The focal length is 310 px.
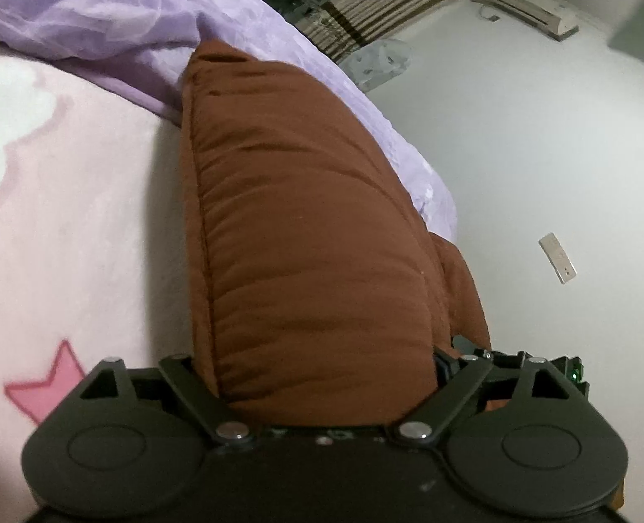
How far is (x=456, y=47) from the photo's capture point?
179.1 cm

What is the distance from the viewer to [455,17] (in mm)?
1829

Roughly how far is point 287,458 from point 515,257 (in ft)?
5.387

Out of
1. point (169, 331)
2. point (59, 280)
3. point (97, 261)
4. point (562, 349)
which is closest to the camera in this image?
point (59, 280)

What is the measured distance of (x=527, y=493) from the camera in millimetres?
33

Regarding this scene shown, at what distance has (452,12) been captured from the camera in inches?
72.88

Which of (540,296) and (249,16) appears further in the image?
(540,296)

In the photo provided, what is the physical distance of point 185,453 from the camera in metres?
0.049

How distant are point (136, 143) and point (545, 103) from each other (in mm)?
2094

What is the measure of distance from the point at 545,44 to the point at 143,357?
2.605 m

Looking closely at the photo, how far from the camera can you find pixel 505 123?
150.9 cm

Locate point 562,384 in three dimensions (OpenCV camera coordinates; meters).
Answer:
(0.072, 0.037, 0.067)

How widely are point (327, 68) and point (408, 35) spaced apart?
2304 millimetres

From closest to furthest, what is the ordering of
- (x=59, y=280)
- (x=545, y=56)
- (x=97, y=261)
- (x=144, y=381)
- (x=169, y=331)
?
1. (x=144, y=381)
2. (x=59, y=280)
3. (x=97, y=261)
4. (x=169, y=331)
5. (x=545, y=56)

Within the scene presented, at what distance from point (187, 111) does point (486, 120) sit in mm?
1954

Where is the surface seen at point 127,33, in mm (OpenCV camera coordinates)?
(-150, -175, 153)

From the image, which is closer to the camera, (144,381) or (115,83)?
(144,381)

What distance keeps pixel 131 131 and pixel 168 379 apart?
0.663ft

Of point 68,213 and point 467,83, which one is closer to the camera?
point 68,213

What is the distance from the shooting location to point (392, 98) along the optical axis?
2072 millimetres

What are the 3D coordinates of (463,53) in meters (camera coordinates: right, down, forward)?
(1.041, -1.559, 1.750)

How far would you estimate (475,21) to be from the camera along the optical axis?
1712 millimetres

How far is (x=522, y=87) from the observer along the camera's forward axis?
145.0 cm
